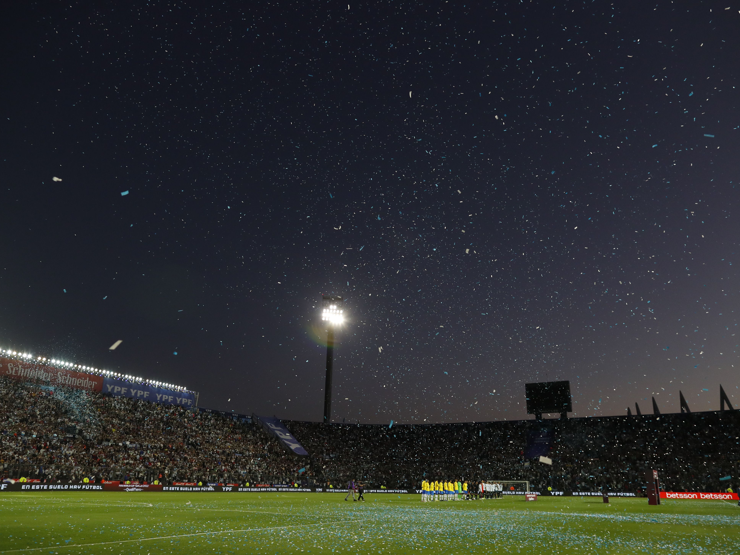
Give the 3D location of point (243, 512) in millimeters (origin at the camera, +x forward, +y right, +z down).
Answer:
(19947, -5211, 9722)

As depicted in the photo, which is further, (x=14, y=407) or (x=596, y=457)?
(x=596, y=457)

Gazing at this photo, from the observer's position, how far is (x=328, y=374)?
243 feet

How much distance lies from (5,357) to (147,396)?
52.9 ft

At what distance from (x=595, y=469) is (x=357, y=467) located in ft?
93.1

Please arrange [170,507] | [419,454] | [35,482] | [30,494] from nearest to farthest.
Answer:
[170,507]
[30,494]
[35,482]
[419,454]

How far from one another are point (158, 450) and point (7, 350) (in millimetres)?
19129

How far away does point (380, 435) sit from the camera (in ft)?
234

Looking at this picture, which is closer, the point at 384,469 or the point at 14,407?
the point at 14,407

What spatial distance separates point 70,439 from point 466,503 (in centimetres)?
3580

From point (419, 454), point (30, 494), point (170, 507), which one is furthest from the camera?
point (419, 454)

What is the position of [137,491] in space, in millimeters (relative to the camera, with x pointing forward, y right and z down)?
(39377, -18965, 17430)

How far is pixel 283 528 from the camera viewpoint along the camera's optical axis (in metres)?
13.7

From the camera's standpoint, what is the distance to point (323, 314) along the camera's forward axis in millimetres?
74187

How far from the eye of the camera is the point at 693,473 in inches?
1910

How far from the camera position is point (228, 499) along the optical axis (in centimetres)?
3184

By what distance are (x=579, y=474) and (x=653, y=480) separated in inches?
1041

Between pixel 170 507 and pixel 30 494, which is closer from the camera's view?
pixel 170 507

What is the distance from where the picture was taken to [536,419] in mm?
64104

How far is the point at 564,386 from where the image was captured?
62611 millimetres

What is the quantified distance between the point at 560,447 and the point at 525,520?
4707cm

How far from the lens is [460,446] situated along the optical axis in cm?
6519

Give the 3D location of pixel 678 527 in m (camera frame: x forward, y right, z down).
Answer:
(15.19, 9.81, 7.94)
